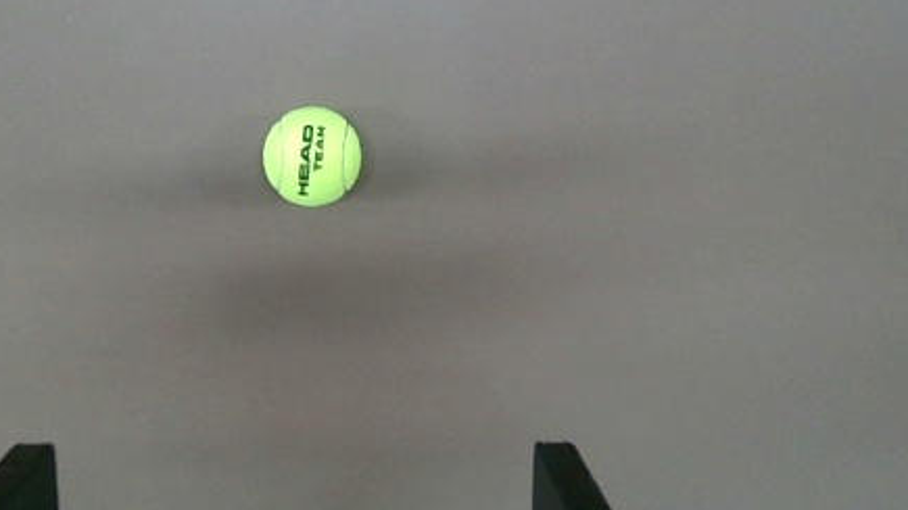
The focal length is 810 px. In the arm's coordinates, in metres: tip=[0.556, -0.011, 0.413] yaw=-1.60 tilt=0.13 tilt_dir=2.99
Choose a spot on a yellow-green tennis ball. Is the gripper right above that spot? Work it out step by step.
Yellow-green tennis ball: pixel (312, 149)
Where the gripper would land: (341, 123)
Offset right in the picture ≈ -0.019 m
Offset up in the picture ≈ -0.014 m
Picture right, in the arm's axes = (cos(yaw), sin(yaw)) = (cos(-1.60), sin(-1.60)) = (-0.029, -1.000)
Picture up, in the arm's axes = (-sin(yaw), cos(yaw)) = (1.000, -0.029)
Move = offset right · picture right + offset up · picture up = -0.019 · (-0.029, -1.000) + (-0.014) · (1.000, -0.029) = (-0.013, 0.019) m
Goal = tip + move = (0.556, -0.011) + (-0.013, 0.019) = (0.543, 0.008) m
Distance to move = √((-0.013)² + 0.019²) = 0.023 m
Lined up (within 0.02 m)? 0.023 ≥ 0.02, so no
